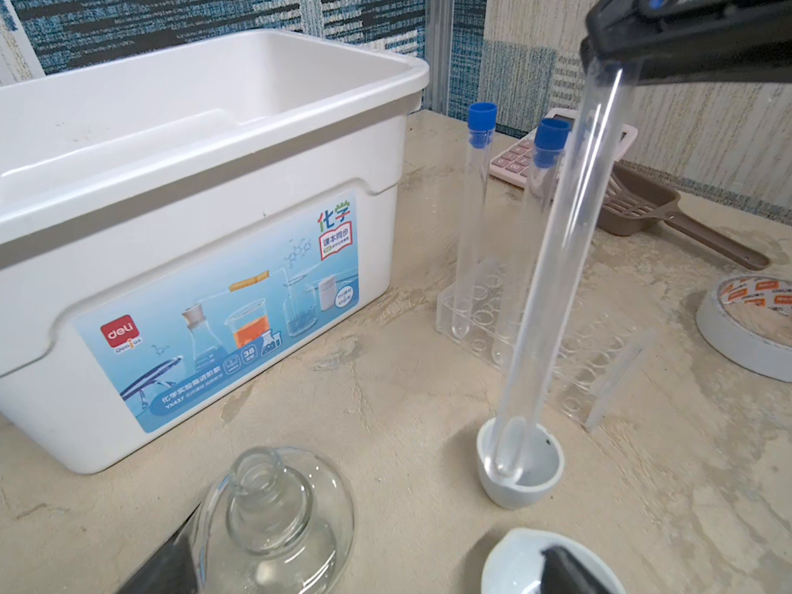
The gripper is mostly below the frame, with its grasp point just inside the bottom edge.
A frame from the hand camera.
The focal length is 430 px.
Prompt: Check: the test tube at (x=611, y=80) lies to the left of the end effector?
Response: no

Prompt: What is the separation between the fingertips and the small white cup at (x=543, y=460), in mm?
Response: 178 mm

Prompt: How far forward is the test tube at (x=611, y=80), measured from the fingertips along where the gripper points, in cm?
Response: 8.4 cm

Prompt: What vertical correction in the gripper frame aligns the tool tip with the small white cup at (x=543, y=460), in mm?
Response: down by 82 mm

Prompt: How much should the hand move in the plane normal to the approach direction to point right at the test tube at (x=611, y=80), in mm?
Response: right by 76 mm and up by 93 mm

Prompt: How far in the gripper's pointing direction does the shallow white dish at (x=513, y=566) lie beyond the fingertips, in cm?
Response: 7.6 cm

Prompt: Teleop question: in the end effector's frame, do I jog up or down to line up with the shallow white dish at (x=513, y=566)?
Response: down

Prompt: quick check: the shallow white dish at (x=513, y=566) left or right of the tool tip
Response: right

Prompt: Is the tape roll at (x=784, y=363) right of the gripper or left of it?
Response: right

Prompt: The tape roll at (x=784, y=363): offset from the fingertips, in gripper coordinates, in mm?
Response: right by 290 mm, down by 63 mm and forward by 185 mm

